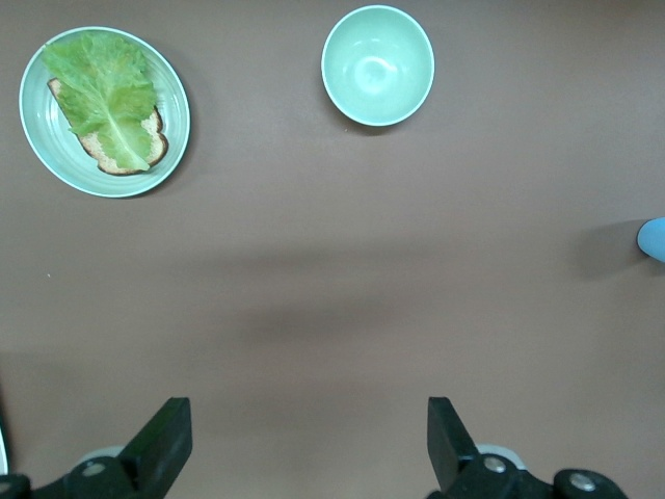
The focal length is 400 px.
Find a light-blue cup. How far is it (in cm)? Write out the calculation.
Position in the image: (377, 59)
Opposite edges: (321, 65), (433, 65)
Size in pixels = 433 − 321 = 112 px
Actual size ≈ 13.5 cm
Depth = focal length × actual size ÷ size in pixels = 400 × 13.5 ÷ 112 = 48.2 cm
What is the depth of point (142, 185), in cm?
51.4
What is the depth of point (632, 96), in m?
0.553
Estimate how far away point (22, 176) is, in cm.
51.6
